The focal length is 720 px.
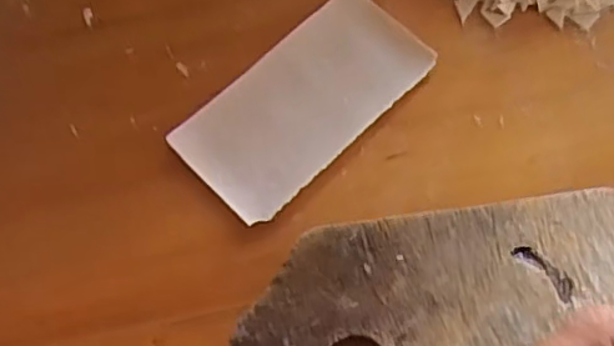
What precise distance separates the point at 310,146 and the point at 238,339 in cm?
7.6

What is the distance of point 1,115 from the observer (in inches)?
11.27

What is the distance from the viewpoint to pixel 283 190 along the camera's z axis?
264 millimetres

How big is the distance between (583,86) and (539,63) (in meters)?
0.019

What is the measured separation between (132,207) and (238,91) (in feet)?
0.196

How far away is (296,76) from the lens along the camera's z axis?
28.3 cm

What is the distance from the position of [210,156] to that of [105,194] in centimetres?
4.1

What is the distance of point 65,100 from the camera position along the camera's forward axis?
285 millimetres

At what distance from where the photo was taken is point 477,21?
0.942 ft

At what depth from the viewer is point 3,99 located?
289 mm

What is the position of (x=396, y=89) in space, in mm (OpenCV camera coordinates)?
(34, -32, 277)

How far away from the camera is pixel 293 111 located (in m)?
0.277

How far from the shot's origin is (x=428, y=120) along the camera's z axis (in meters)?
0.273

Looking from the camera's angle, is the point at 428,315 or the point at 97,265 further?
the point at 97,265

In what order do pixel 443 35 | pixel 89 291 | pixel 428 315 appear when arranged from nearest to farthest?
pixel 428 315 → pixel 89 291 → pixel 443 35

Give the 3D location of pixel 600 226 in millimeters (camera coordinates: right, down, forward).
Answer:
(100, 18, 243)

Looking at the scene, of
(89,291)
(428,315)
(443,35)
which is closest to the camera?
(428,315)

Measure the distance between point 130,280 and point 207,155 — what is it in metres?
0.053

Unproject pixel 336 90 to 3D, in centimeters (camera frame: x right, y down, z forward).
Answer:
(1.1, -3.2, 27.9)

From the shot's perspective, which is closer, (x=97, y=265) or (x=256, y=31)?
(x=97, y=265)

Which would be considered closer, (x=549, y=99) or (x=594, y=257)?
(x=594, y=257)

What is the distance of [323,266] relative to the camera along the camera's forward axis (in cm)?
24.1
